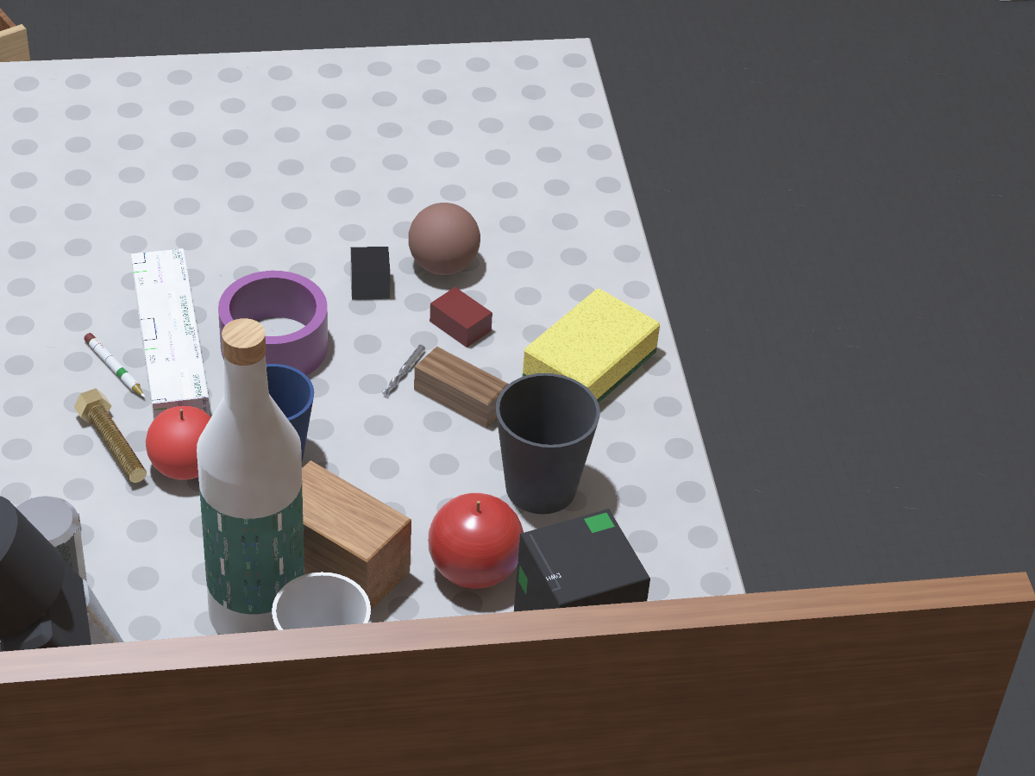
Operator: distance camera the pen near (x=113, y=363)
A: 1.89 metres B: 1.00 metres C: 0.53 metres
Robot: A
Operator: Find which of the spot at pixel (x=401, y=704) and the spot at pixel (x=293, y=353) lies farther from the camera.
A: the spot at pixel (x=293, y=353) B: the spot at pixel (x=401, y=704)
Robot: A
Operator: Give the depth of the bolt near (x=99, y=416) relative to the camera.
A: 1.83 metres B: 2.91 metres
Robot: A
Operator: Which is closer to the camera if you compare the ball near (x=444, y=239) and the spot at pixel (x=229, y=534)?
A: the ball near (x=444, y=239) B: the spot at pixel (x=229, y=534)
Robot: B
